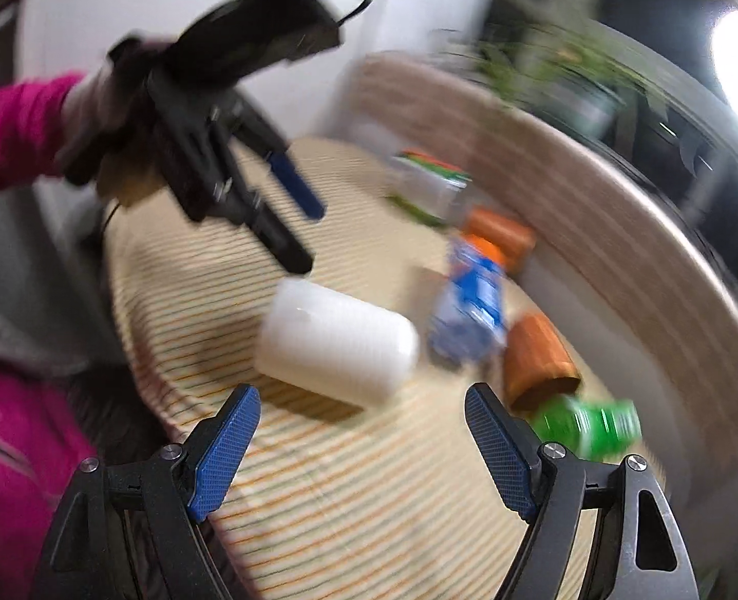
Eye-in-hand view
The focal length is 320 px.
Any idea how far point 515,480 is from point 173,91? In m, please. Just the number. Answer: 0.19
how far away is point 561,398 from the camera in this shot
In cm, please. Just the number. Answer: 22
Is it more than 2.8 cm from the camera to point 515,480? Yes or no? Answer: Yes.
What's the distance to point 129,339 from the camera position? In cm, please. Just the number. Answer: 22
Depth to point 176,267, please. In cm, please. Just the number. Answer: 27
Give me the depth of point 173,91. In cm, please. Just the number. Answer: 9
